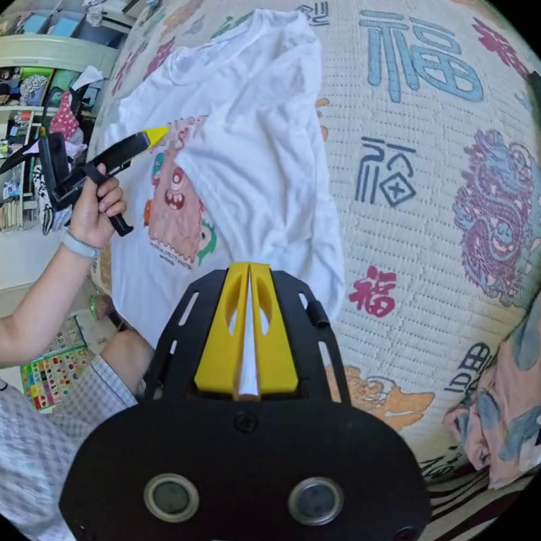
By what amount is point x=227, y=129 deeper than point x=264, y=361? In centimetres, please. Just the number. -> 16
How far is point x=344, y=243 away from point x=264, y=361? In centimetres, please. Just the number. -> 16
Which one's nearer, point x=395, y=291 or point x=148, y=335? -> point x=395, y=291
